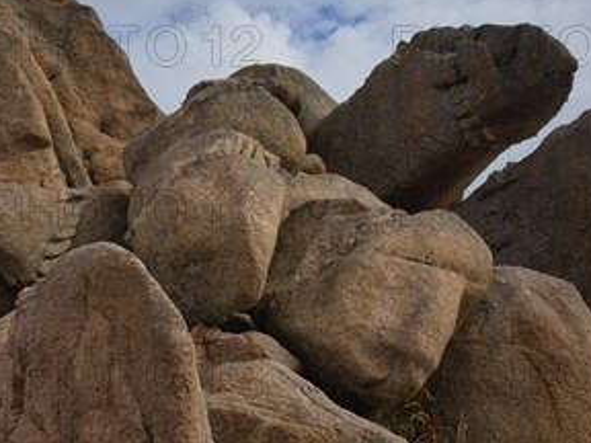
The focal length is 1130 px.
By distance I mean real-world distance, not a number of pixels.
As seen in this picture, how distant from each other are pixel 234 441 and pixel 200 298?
2562 millimetres

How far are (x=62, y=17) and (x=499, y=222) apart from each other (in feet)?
28.3

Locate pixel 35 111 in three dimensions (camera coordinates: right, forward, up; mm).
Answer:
(-4013, 17291, 1707)

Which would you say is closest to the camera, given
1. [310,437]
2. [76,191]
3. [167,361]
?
[167,361]

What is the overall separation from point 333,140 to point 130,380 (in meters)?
11.1

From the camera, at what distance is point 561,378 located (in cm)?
1363

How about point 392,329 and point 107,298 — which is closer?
point 107,298

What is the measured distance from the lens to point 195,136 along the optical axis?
13752mm

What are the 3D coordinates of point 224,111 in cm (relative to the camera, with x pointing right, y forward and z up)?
(-98, 1564, 151)

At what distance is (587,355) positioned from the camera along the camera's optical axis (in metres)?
13.9

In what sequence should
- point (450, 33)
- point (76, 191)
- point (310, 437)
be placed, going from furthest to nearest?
1. point (450, 33)
2. point (76, 191)
3. point (310, 437)

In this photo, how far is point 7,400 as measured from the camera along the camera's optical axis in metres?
8.71

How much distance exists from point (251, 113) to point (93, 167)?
3725mm

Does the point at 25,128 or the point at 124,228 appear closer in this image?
the point at 124,228

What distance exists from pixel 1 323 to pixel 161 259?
1.85m

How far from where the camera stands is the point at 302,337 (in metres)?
12.5

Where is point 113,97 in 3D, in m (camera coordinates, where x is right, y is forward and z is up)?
(-3.25, 20.15, 2.23)

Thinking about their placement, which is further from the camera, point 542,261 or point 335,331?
point 542,261

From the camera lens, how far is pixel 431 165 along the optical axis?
1789 cm

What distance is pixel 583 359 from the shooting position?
13.8 m

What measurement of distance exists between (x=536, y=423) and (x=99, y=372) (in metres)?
7.06

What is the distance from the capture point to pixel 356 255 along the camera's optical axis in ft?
41.8

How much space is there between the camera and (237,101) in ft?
52.1
